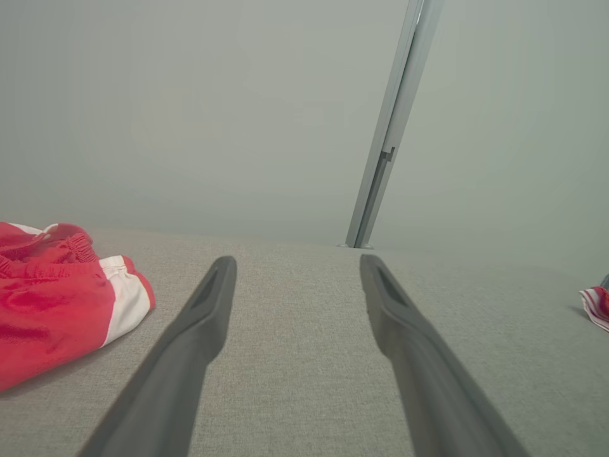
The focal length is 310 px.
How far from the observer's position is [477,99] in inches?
28.69

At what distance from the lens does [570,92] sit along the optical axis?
748mm

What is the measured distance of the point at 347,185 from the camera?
758 mm

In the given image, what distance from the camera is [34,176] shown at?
0.62 m

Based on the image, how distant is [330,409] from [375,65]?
25.93 inches

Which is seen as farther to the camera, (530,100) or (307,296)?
(530,100)

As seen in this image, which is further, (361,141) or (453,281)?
(361,141)

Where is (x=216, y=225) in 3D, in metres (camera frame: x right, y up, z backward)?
(-0.207, 0.008, -0.741)

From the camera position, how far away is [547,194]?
33.82 inches

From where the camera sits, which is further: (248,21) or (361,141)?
(361,141)

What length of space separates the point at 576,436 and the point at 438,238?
26.66 inches

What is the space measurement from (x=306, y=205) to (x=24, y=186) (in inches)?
23.64

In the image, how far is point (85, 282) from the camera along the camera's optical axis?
0.816ft

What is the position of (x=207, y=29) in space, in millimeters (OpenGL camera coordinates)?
(-178, 369, -583)

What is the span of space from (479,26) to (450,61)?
0.09m

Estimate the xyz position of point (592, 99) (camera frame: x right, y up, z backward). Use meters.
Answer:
(0.726, 0.325, -0.763)

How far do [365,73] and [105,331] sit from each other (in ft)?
2.15

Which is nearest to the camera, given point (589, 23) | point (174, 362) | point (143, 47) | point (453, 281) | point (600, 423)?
point (174, 362)

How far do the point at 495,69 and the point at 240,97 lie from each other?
1.884 feet

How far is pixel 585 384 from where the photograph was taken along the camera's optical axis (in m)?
0.28

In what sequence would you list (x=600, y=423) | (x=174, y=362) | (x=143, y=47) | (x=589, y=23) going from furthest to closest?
(x=589, y=23) → (x=143, y=47) → (x=600, y=423) → (x=174, y=362)

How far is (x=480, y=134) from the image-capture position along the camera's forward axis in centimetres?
76.4

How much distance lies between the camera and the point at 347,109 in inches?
27.04
